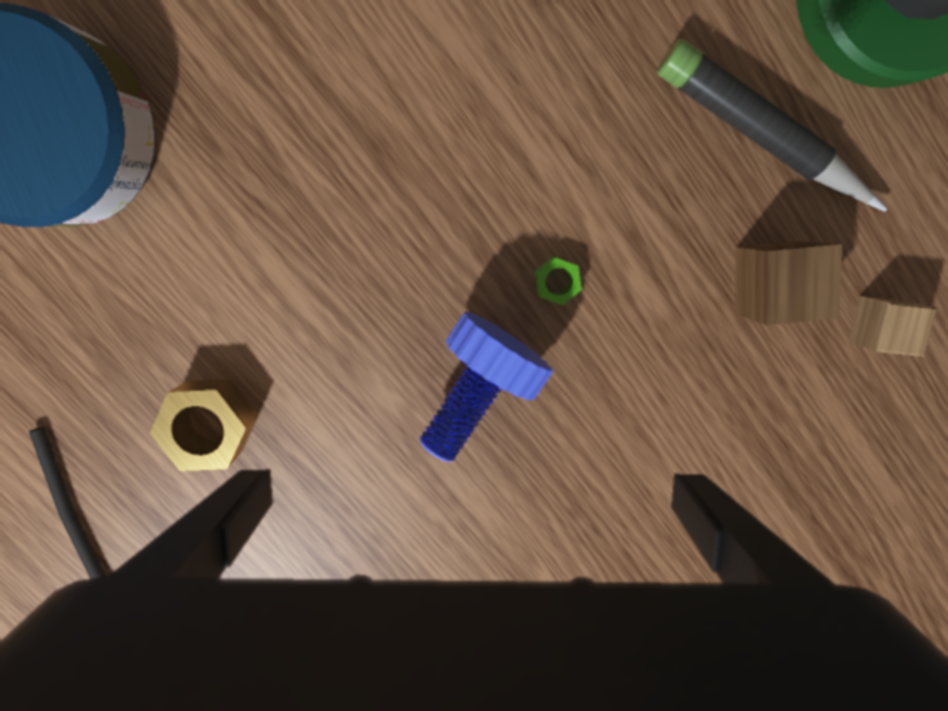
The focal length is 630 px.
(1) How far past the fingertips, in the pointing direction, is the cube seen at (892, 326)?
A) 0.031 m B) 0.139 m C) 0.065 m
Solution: B) 0.139 m
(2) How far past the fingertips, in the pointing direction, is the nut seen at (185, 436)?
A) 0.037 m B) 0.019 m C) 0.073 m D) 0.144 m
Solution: D) 0.144 m
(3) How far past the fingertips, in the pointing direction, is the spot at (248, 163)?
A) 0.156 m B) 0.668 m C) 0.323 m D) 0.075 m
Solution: A) 0.156 m
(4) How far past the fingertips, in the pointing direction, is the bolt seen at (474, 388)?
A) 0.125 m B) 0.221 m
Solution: A) 0.125 m
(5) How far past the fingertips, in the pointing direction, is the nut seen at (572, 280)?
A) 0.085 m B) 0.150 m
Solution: B) 0.150 m
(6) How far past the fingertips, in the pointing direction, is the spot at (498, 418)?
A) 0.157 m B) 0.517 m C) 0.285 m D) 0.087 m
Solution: A) 0.157 m
